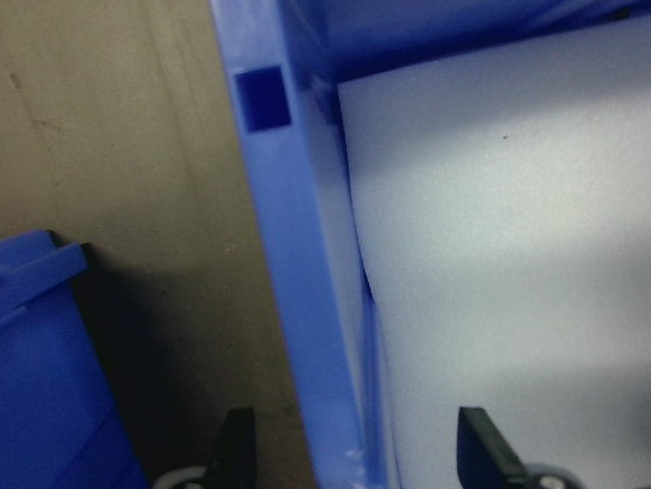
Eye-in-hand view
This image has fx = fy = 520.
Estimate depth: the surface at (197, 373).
Looks like 9.8 inches.

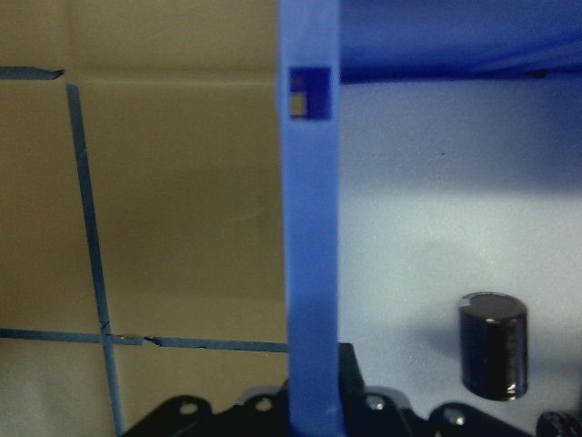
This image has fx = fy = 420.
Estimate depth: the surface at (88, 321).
Looks like 15.6 inches.

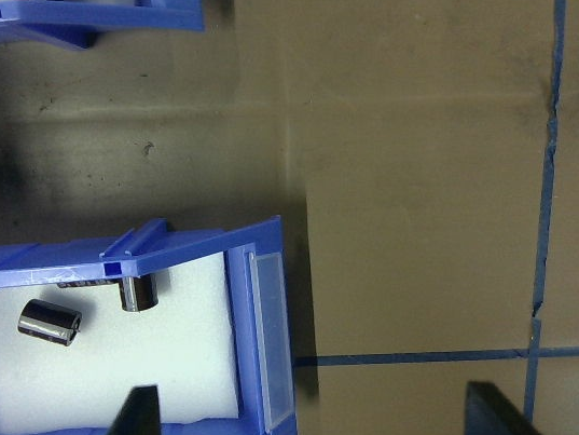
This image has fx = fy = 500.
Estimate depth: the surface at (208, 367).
Looks like 17.7 inches.

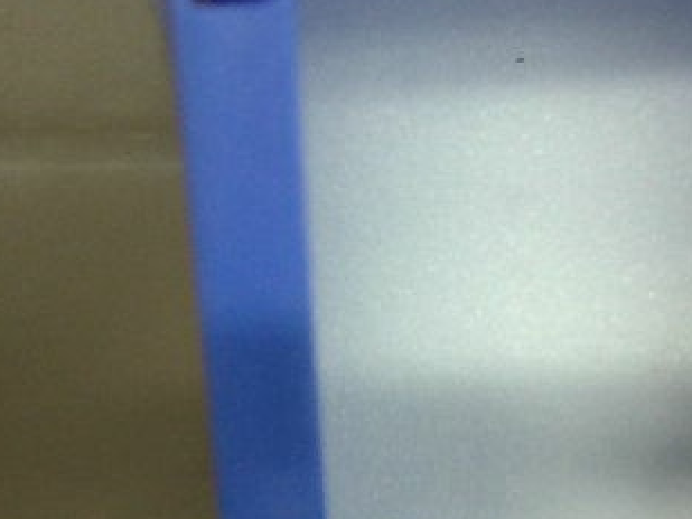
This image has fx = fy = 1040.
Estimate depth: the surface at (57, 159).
Looks like 9.8 inches.

